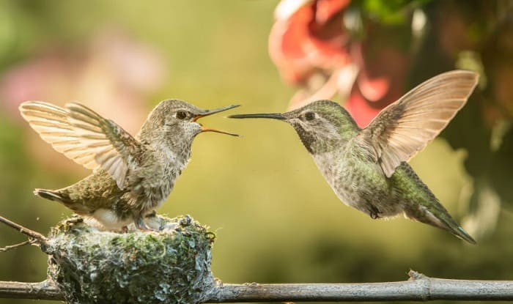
Tell me the distance from the viewpoint to the hummingbird at (384, 149). Give it in inches. Round it. Don't use digits. -> seventeen inches
Estimate the camera's range to the point at (500, 15). Give it in inches. Round it. Don't use digits. -> twenty-three inches
Which of the point at (138, 241) and the point at (137, 147) is at the front, depth-wise? -> the point at (137, 147)
Estimate the camera's range to the point at (305, 135). Give it in inches. Round it. Don't use digits. -> seventeen inches
